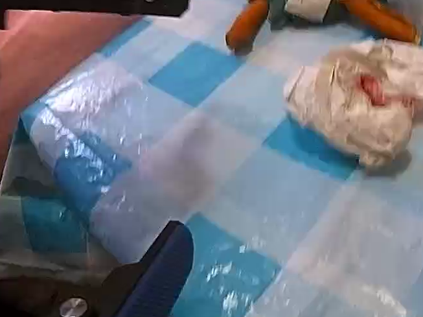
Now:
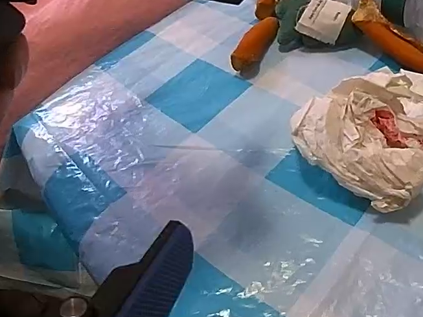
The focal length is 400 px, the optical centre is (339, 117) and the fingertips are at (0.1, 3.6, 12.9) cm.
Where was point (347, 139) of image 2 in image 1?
[335, 103]
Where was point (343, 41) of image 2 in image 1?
[330, 18]
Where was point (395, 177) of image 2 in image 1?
[380, 134]
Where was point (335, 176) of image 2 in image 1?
[324, 136]
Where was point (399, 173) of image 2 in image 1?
[384, 130]
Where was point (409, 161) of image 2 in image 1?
[392, 119]
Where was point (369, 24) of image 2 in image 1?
[354, 0]
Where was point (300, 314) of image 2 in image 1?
[298, 264]
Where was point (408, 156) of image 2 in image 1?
[391, 115]
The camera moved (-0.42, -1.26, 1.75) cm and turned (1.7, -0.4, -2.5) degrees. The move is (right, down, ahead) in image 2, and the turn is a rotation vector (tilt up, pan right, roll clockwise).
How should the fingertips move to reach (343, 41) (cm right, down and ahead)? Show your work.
Same point in image 1: (330, 18)
Lens distortion: too large to triangulate
Depth ≈ 29.0 cm
Right of the camera = (x − centre x) × depth / focal length = (343 − 339) × 29.0 / 400 = 0.3 cm
Down from the camera = (y − centre y) × depth / focal length = (41 − 117) × 29.0 / 400 = -5.5 cm
Offset = (right, down, depth) − fingertips = (0.3, -5.5, 29.0) − (0.1, 3.6, 12.9) = (0.2, -9.1, 16.1) cm
Between the fingers? no
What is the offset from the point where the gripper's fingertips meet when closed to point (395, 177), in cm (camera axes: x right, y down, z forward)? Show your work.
Same point in image 1: (380, 134)
Lens distortion: small
Without the rotation = (380, 134) rotated by (-1.7, 0.4, 2.5) degrees = (382, 148)
Shift in y = 148 − 177 = -29 px
Pixels from centre = 148 − 117 = 31 px
Depth = (focal length × move down − pixels from centre × move ahead) / shift = (400 × (-1.26) − 31 × 1.75) / (-29) = (-504 − 54.25) / (-29) = -558.25 / (-29) = 19.2 cm
Right of the camera = (x − centre x) × depth / focal length = (395 − 339) × 19.2 / 400 = 2.7 cm
Down from the camera = (y − centre y) × depth / focal length = (177 − 117) × 19.2 / 400 = 2.9 cm
Offset = (right, down, depth) − fingertips = (2.7, 2.9, 19.2) − (0.1, 3.6, 12.9) = (2.6, -0.7, 6.3) cm
Between the fingers? no
